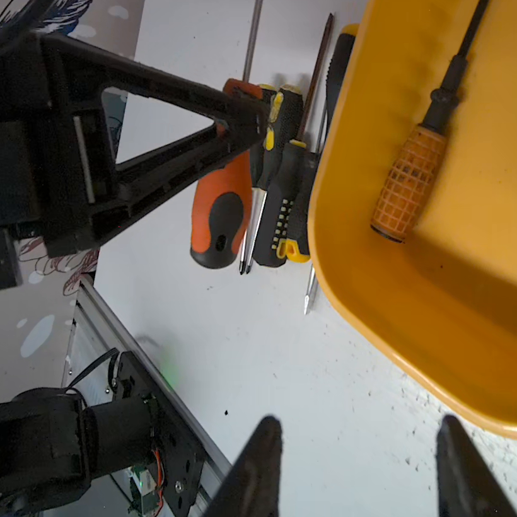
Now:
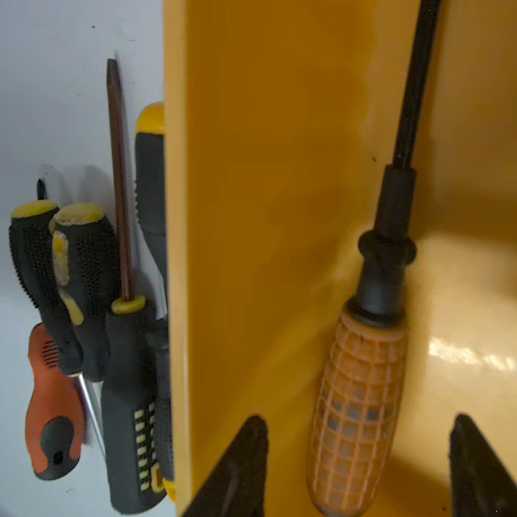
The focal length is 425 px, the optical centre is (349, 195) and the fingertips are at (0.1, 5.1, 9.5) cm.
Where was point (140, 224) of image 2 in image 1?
[328, 81]
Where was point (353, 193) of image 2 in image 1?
[433, 76]
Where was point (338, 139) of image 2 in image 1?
[432, 42]
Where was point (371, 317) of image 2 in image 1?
[429, 128]
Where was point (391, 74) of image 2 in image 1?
[466, 13]
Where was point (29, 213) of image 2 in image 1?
[266, 87]
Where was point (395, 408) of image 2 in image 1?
[430, 182]
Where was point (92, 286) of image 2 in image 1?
[284, 129]
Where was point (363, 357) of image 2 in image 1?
[419, 143]
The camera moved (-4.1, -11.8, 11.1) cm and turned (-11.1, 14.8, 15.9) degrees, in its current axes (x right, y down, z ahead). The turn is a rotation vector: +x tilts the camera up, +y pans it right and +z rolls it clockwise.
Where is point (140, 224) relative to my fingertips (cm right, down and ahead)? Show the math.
Match in image 1: (328, 81)
Lens distortion: small, but non-square pixels can throw off triangulation
Depth ≈ 14.3 cm
Right of the camera = (x - centre x) * depth / focal length = (140 - 349) * 14.3 / 425 = -7.0 cm
Down from the camera = (y - centre y) * depth / focal length = (224 - 195) * 14.3 / 425 = 1.0 cm
From the fingertips = (right, down, depth) - fingertips = (-7.0, 1.0, 14.3) - (0.1, 5.1, 9.5) = (-7.1, -4.1, 4.8) cm
Would closing now pinch that exact spot? no
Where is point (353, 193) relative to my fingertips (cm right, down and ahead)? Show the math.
Match in image 1: (433, 76)
Lens distortion: small
Corrected for the turn = (433, 76) rotated by (11.1, -14.8, -15.9) degrees = (275, -22)
Shift in y = -22 - 193 = -215 px
Pixels from centre = -22 - 195 = -217 px
Depth = (focal length * move down - pixels from centre * move ahead) / shift = (425 * (-11.8) - (-217) * 11.1) / (-215) = (-5015 - (-2408.7)) / (-215) = -2606.3 / (-215) = 12.1 cm
Right of the camera = (x - centre x) * depth / focal length = (353 - 349) * 12.1 / 425 = 0.1 cm
Down from the camera = (y - centre y) * depth / focal length = (193 - 195) * 12.1 / 425 = -0.1 cm
From the fingertips = (right, down, depth) - fingertips = (0.1, -0.1, 12.1) - (0.1, 5.1, 9.5) = (0.0, -5.2, 2.6) cm
Would closing now pinch that exact spot? no
